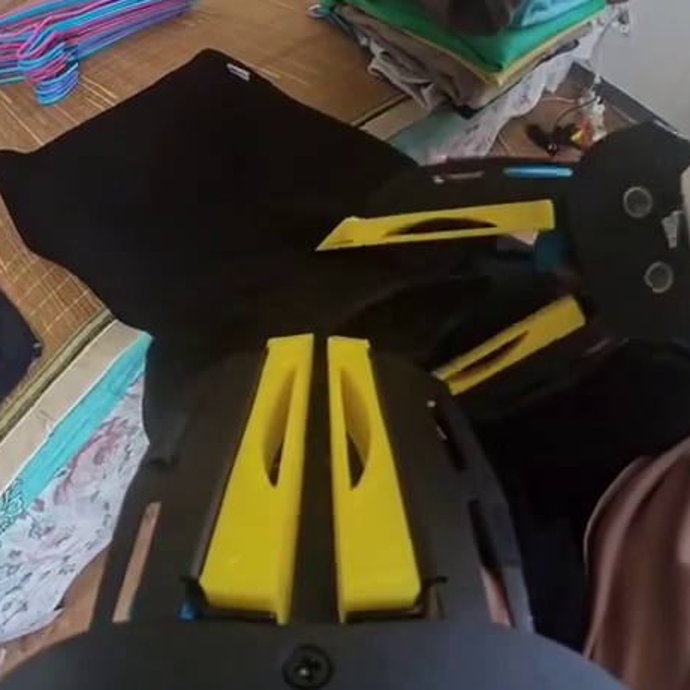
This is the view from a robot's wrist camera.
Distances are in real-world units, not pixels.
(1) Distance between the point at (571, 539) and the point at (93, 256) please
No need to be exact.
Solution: around 37 centimeters
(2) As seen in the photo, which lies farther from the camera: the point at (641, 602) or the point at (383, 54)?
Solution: the point at (383, 54)
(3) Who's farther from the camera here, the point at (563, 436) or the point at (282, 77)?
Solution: the point at (282, 77)
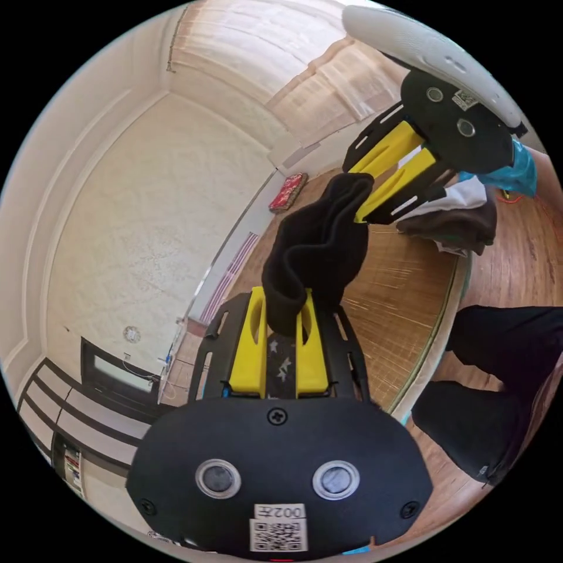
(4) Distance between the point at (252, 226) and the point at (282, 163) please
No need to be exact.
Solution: around 84 centimeters
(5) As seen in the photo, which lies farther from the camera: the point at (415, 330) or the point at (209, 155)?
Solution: the point at (209, 155)
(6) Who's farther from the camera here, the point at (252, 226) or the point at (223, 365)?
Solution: the point at (252, 226)
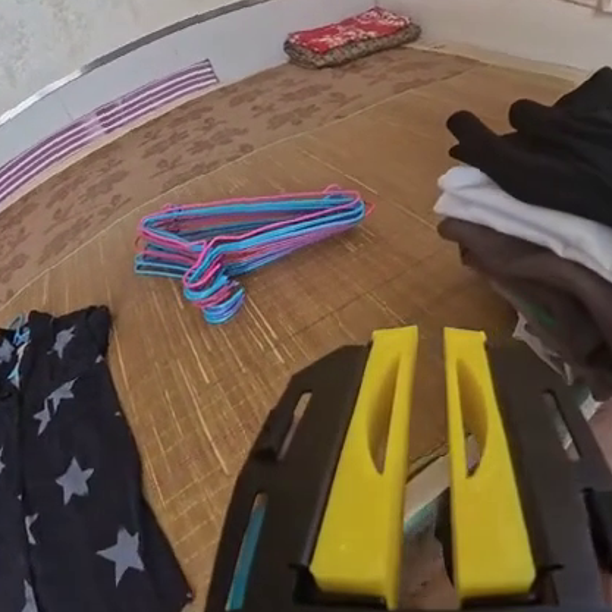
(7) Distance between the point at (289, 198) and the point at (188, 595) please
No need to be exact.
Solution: around 55 centimeters
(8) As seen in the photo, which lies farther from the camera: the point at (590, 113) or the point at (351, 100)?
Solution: the point at (351, 100)
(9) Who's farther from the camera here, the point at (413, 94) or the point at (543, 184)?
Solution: the point at (413, 94)
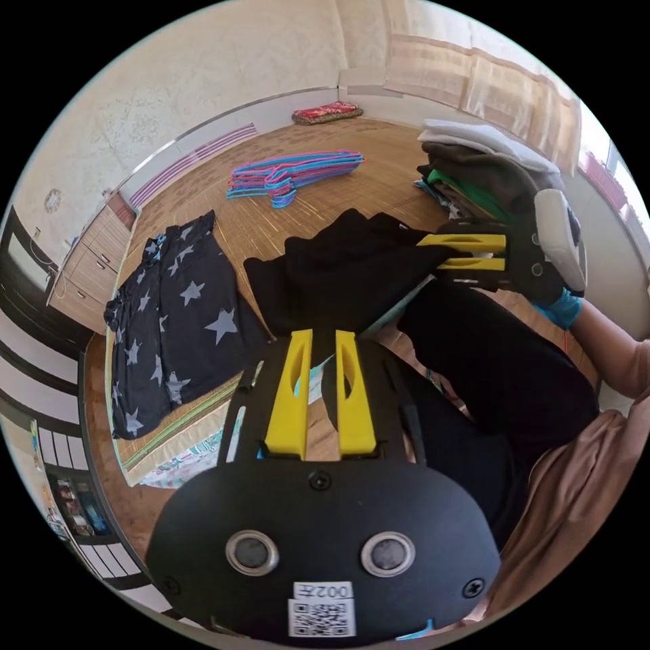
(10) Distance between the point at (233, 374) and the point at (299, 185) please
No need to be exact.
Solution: around 51 centimeters
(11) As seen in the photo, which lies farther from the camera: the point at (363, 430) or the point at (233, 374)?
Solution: the point at (233, 374)
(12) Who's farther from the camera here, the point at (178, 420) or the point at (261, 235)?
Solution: the point at (261, 235)
